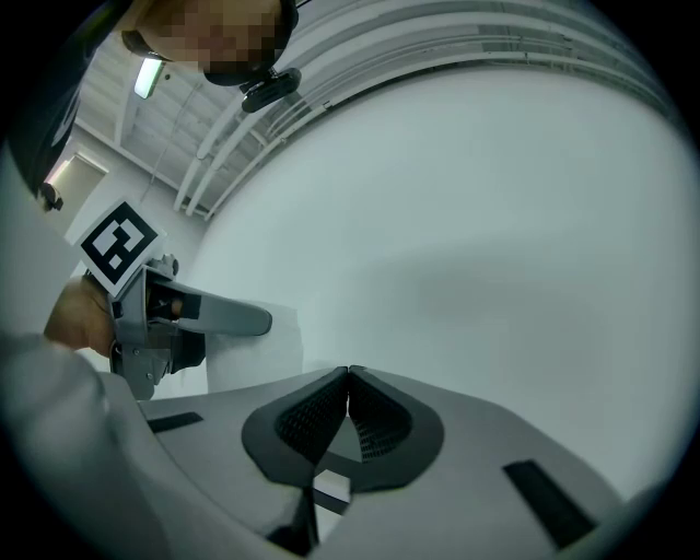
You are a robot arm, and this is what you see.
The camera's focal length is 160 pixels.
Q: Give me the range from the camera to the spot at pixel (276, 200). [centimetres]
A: 57.4 centimetres
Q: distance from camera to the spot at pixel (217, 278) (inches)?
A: 25.0 inches
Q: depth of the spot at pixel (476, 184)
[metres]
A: 0.213 metres
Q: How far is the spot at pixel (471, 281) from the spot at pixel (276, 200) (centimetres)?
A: 66.9 centimetres
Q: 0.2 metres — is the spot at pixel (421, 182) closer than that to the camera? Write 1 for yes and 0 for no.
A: 0
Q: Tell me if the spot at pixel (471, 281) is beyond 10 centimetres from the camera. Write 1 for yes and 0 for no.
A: 1
